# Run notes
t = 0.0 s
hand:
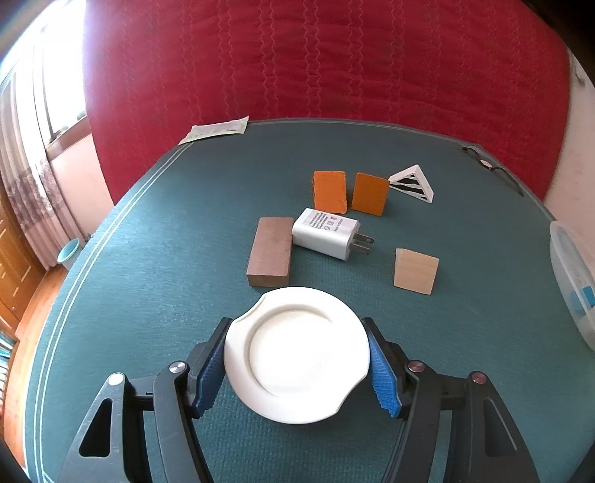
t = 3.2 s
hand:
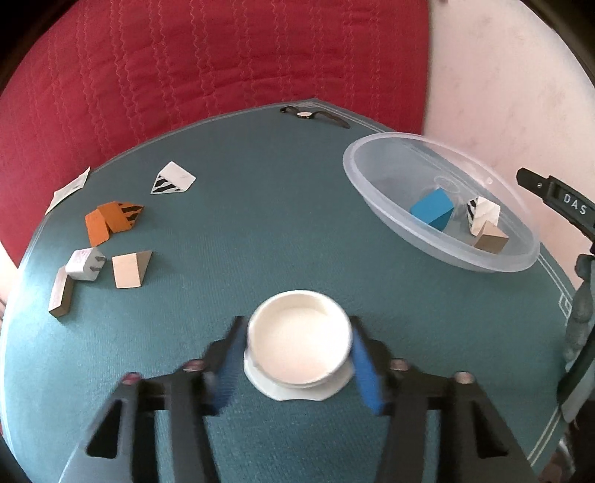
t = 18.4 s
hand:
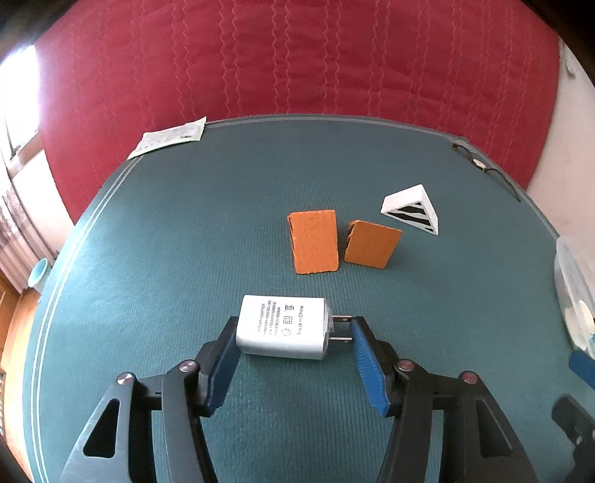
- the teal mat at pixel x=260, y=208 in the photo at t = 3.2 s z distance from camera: 20 centimeters
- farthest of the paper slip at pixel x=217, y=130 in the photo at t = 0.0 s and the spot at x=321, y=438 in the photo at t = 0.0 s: the paper slip at pixel x=217, y=130 in the photo at t = 0.0 s
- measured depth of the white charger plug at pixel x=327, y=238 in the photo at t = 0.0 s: 15 centimeters
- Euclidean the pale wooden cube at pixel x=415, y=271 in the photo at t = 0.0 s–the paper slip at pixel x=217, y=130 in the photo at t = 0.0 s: 45 centimeters
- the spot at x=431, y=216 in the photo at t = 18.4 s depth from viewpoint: 18 centimeters
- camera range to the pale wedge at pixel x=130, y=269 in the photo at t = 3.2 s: 15 centimeters
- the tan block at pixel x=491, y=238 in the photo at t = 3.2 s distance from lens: 13 centimeters
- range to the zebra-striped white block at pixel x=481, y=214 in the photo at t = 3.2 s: 17 centimeters
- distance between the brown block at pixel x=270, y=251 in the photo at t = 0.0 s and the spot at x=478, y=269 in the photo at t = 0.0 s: 18 centimeters
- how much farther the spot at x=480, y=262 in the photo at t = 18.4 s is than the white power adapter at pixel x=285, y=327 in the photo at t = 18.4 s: 6 centimeters
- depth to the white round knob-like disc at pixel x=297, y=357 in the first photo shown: 9 centimeters
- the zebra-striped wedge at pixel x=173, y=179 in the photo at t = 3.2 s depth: 22 centimeters
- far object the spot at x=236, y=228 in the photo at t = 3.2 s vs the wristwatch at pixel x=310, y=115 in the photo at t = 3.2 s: the wristwatch at pixel x=310, y=115 in the photo at t = 3.2 s
